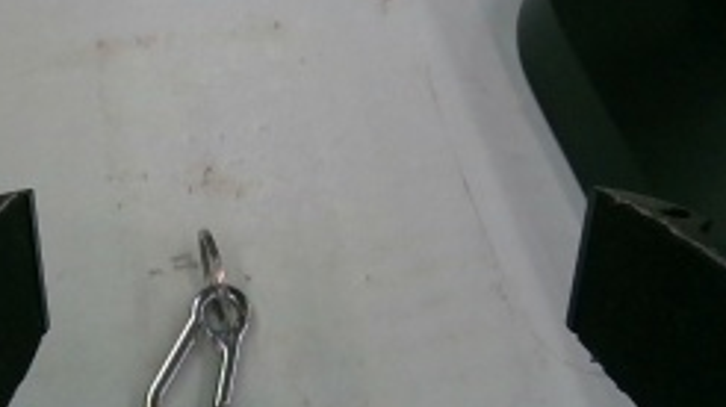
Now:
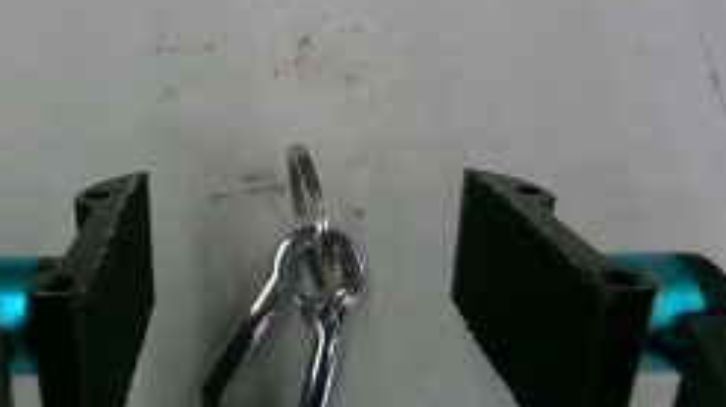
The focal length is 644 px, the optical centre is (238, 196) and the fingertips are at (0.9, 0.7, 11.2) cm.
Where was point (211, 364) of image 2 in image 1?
[155, 379]
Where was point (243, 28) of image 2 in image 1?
[167, 162]
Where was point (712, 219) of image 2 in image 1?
[467, 269]
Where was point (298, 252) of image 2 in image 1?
[208, 302]
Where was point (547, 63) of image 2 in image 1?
[364, 178]
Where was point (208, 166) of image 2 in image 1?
[145, 253]
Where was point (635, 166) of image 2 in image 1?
[421, 239]
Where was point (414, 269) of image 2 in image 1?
[288, 313]
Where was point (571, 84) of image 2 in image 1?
[379, 190]
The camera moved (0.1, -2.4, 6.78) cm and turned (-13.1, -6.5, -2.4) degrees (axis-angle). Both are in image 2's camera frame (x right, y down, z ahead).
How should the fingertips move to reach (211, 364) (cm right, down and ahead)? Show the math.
Same point in image 1: (155, 379)
Lens distortion: small
Corrected for the turn = (155, 379) rotated by (13.1, 6.5, 2.4) degrees = (226, 224)
Parallax in y = 224 - 364 = -140 px
Pixels from centre = 224 - 196 = 28 px
Depth = (focal length · move down - pixels from centre · move ahead) / parallax = (644 · (-2.4) - 28 · 6.78) / (-140) = (-1545.6 - 189.84) / (-140) = -1735.44 / (-140) = 12.4 cm
Right of the camera = (x - centre x) · depth / focal length = (211 - 238) · 12.4 / 644 = -0.5 cm
Down from the camera = (y - centre y) · depth / focal length = (364 - 196) · 12.4 / 644 = 3.2 cm
Offset = (right, down, depth) - fingertips = (-0.5, 3.2, 12.4) - (0.9, 0.7, 11.2) = (-1.4, 2.5, 1.2) cm
Between the fingers? no
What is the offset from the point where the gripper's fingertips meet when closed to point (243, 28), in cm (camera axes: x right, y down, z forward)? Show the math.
Same point in image 1: (167, 162)
Lens distortion: small
Corrected for the turn = (167, 162) rotated by (13.1, 6.5, 2.4) degrees = (244, 9)
Parallax in y = 9 - 28 = -19 px
Pixels from centre = 9 - 196 = -187 px
Depth = (focal length · move down - pixels from centre · move ahead) / parallax = (644 · (-2.4) - (-187) · 6.78) / (-19) = (-1545.6 - (-1267.86)) / (-19) = -277.74 / (-19) = 14.6 cm
Right of the camera = (x - centre x) · depth / focal length = (243 - 238) · 14.6 / 644 = 0.1 cm
Down from the camera = (y - centre y) · depth / focal length = (28 - 196) · 14.6 / 644 = -3.8 cm
Offset = (right, down, depth) - fingertips = (0.1, -3.8, 14.6) - (0.9, 0.7, 11.2) = (-0.8, -4.5, 3.4) cm
Between the fingers? no
